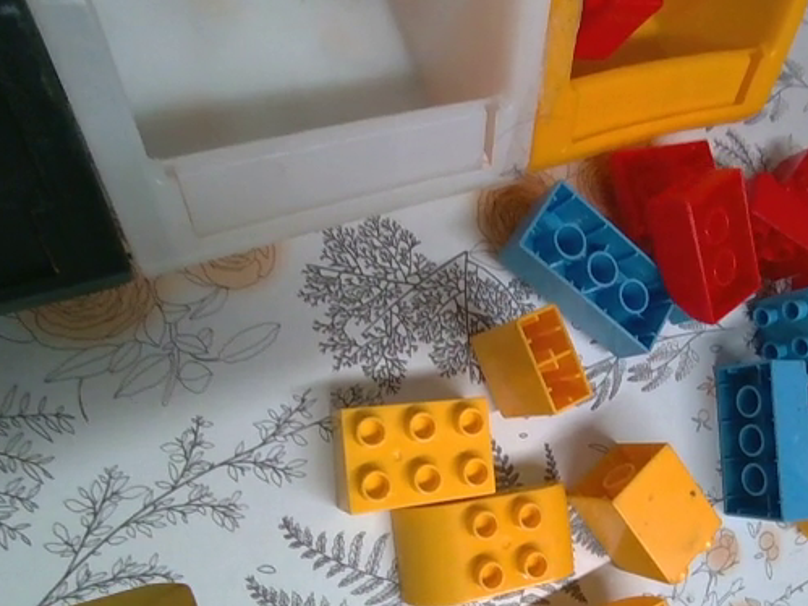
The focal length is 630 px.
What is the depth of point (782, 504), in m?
0.242
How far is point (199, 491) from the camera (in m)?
0.187
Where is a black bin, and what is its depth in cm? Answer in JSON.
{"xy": [26, 149], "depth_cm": 12.9}
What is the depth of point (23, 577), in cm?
16.8
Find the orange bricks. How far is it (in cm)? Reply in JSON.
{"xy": [463, 506], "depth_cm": 20.1}
